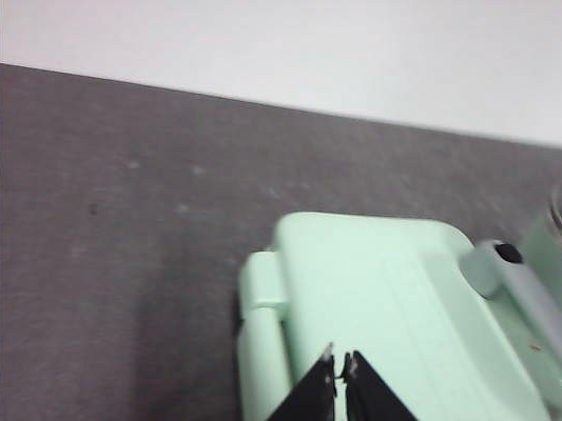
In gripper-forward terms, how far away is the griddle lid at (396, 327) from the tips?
156 mm.
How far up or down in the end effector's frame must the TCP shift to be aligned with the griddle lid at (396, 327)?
76 mm down.
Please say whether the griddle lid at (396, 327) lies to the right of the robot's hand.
Yes.
